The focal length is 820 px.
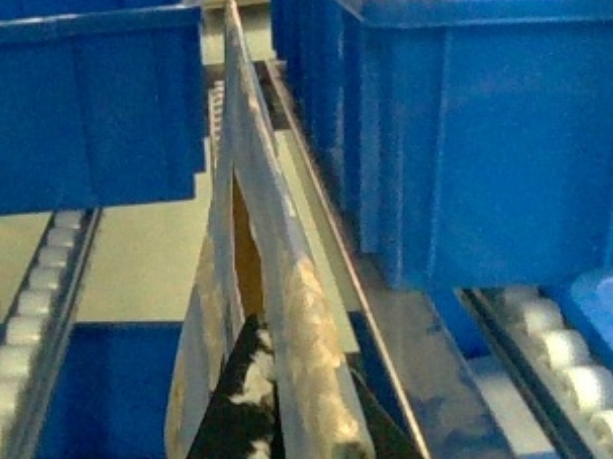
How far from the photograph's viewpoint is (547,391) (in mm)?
459

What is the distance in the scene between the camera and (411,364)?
1.371ft

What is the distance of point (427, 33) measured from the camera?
418 mm

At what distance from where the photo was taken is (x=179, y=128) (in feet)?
2.20

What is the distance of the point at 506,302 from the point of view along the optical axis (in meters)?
0.53

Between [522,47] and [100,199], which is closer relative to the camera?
[522,47]

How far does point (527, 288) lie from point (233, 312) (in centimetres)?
42.6

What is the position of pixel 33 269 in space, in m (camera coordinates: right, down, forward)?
(-0.207, 0.031, 0.609)

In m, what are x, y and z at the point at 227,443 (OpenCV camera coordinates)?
(-0.007, 0.019, 0.075)

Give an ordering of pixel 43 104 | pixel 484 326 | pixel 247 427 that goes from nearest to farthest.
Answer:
pixel 247 427, pixel 484 326, pixel 43 104

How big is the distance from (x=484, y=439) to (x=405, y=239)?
0.438ft

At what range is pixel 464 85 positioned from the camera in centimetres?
43.2

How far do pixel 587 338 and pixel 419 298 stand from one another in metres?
0.09

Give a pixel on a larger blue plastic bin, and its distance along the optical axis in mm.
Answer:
(565, 96), 443 mm

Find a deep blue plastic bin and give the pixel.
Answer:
(9, 96)

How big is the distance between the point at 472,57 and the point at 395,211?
93 mm

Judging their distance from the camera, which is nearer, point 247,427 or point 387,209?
point 247,427

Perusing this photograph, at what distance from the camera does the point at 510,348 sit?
0.51m

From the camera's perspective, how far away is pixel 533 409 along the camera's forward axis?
478mm
